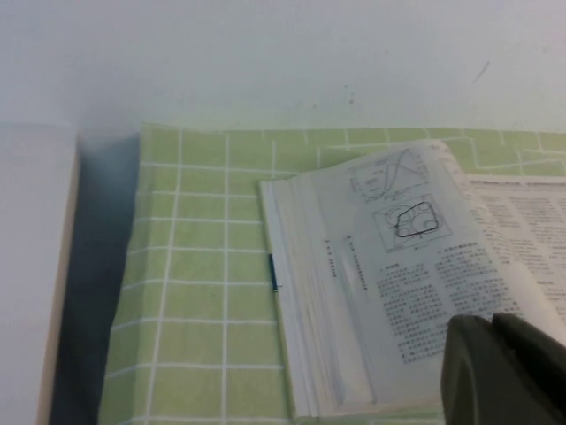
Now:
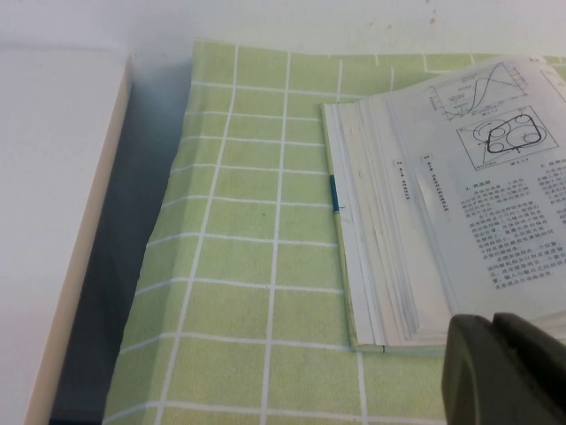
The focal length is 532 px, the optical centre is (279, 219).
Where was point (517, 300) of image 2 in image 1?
[419, 373]
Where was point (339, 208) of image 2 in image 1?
[277, 287]
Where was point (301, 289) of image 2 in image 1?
[248, 367]
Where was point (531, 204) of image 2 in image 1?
[430, 287]
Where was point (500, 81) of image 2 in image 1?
[407, 168]
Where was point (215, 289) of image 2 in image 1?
[175, 372]
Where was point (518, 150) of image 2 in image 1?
[420, 235]
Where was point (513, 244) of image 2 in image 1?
[416, 324]
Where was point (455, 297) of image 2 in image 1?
[373, 371]
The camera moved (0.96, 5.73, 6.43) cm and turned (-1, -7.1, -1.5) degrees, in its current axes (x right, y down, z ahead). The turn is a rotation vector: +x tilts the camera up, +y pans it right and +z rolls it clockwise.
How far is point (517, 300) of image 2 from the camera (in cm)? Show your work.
Match in image 1: (419, 373)
Lens distortion: small
Without the rotation = (419, 373) rotated by (1, 7.1, 1.5) degrees = (487, 374)
Shift in y = 374 − 300 = 74 px
Pixels from centre = 374 − 219 = 155 px
Depth = (focal length × move down − pixels from centre × move ahead) ÷ shift = (532 × 5.73 − 155 × 6.43) ÷ 74 = (3048.36 − 996.65) ÷ 74 = 2051.71 ÷ 74 = 27.7 cm
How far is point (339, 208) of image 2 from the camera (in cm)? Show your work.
Match in image 1: (277, 287)
Lens distortion: small
Without the rotation = (277, 287) rotated by (1, 7.1, 1.5) degrees = (341, 279)
Shift in y = 279 − 208 = 71 px
Pixels from centre = 279 − 219 = 60 px
Depth = (focal length × move down − pixels from centre × move ahead) ÷ shift = (532 × 5.73 − 60 × 6.43) ÷ 71 = (3048.36 − 385.8) ÷ 71 = 2662.56 ÷ 71 = 37.5 cm
